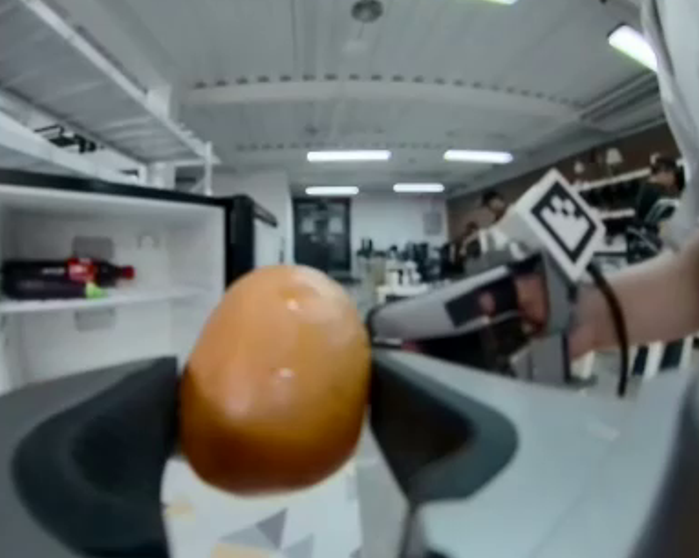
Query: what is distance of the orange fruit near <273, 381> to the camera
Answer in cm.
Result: 7.0cm
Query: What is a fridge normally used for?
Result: Keeping food and drinks cold.
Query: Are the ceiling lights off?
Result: No, they're on.
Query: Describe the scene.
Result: A gripper holds a smooth, rounded orange-brown object close to the camera. On the left is an open white fridge with a bottle and a dark purple item on its shelf, and on the right is an arm with a black-and-white marker near it. Behind them is a large bright room with people and cluttered tables.
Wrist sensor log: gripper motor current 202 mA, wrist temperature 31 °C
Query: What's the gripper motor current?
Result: 202 mA
